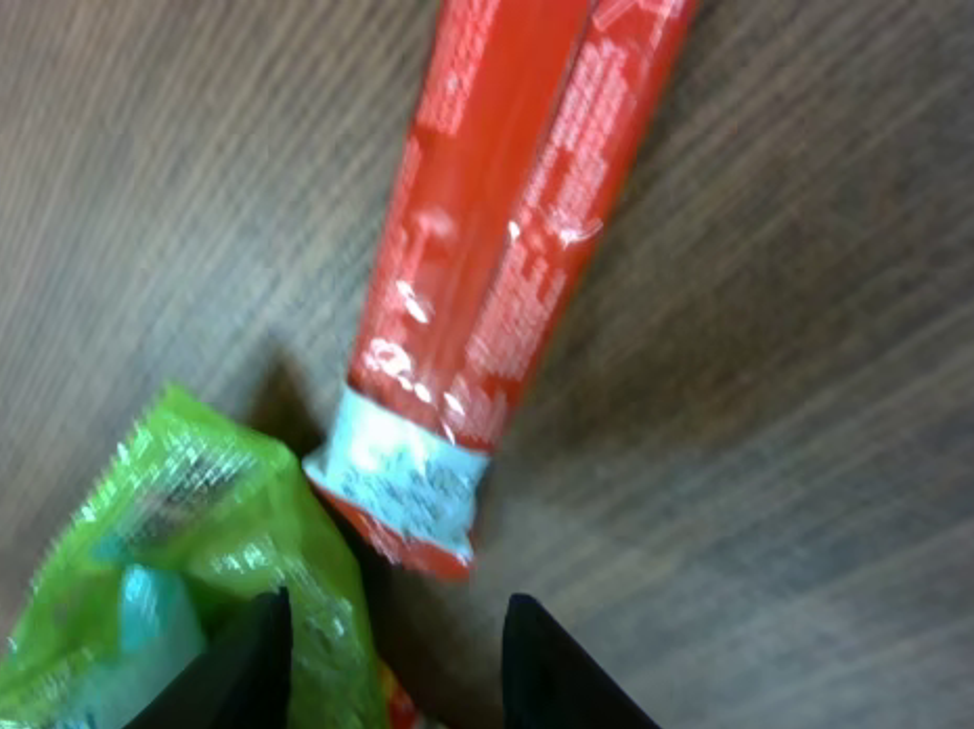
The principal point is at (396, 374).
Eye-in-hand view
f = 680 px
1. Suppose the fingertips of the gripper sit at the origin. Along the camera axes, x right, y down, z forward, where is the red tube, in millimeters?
(18, -71, -15)
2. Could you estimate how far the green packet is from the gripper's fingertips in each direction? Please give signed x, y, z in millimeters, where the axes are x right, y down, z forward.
(-37, -9, 35)
